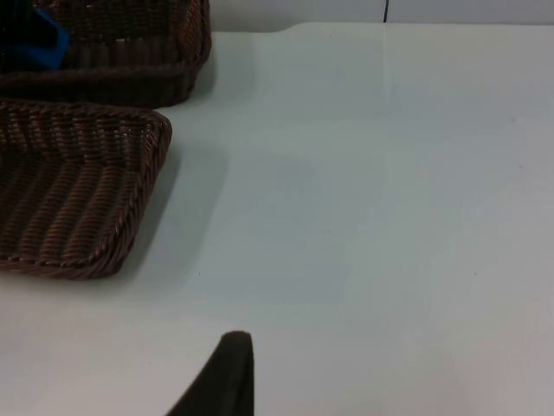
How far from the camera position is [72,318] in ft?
1.46

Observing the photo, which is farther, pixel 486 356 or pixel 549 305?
pixel 549 305

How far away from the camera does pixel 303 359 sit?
413mm

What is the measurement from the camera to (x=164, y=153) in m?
0.49

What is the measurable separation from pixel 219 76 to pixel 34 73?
0.21 meters

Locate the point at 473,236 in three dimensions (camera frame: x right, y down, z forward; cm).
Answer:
(18.0, 1.2, 48.5)

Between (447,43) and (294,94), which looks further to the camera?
(447,43)

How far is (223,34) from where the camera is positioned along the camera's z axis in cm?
72.2

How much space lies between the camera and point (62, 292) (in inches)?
18.19

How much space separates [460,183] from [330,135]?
5.73 inches

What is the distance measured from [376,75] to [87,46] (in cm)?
37.0

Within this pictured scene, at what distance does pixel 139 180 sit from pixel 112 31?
320 mm

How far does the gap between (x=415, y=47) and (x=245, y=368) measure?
667 mm

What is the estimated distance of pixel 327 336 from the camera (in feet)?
1.39

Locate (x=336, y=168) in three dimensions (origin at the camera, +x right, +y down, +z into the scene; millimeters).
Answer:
(63, -56, 548)

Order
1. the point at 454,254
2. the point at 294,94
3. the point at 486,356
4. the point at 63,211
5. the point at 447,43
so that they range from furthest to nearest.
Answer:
the point at 447,43
the point at 294,94
the point at 63,211
the point at 454,254
the point at 486,356

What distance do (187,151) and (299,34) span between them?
26.0 centimetres

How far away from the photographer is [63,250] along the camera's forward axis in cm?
47.4

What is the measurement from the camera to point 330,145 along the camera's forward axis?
0.57 meters

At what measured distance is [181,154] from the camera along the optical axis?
0.57 meters

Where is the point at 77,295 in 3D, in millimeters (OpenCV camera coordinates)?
(-171, 63, 459)

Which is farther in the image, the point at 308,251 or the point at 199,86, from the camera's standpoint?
the point at 199,86

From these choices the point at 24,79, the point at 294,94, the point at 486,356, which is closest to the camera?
the point at 486,356
